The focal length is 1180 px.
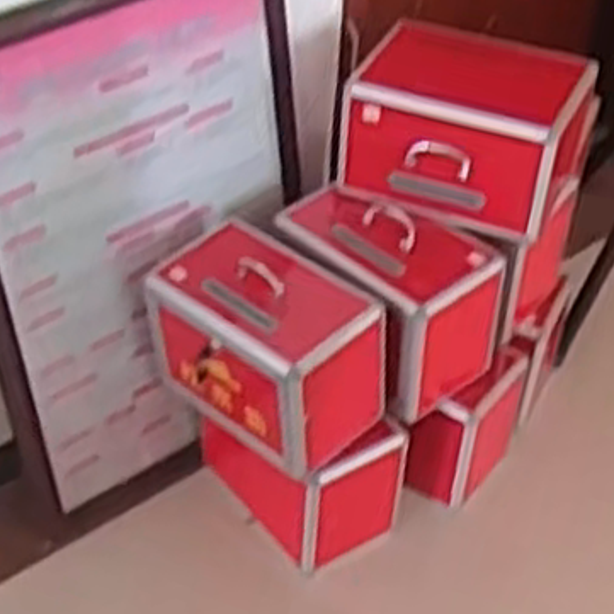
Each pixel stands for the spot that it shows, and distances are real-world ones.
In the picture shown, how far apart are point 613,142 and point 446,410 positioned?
0.904 m

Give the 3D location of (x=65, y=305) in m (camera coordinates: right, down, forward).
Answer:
(-0.330, -0.003, 1.600)

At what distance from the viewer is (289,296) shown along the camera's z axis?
1.568 metres

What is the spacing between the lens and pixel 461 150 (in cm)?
163.2

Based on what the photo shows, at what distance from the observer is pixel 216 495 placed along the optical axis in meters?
1.790

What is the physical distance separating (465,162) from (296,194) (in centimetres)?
28.0

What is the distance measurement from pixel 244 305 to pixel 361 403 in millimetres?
208

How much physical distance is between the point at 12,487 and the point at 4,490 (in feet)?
0.043

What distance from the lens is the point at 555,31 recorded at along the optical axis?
236.9cm

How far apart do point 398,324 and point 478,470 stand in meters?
0.321

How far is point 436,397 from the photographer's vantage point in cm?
169.6

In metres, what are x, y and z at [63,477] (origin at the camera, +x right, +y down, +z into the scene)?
(-0.353, 0.246, 1.678)

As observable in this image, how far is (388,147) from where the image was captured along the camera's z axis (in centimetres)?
167.0

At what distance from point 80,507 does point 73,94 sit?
1.948 ft

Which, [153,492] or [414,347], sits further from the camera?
[153,492]

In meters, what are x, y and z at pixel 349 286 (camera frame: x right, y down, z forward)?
(0.054, -0.025, 1.547)

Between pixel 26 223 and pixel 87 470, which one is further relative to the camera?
pixel 87 470

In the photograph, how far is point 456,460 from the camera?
1.725 metres

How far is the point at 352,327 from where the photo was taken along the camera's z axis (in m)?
1.527

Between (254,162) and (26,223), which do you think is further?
(254,162)

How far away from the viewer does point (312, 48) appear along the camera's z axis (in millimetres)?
1755
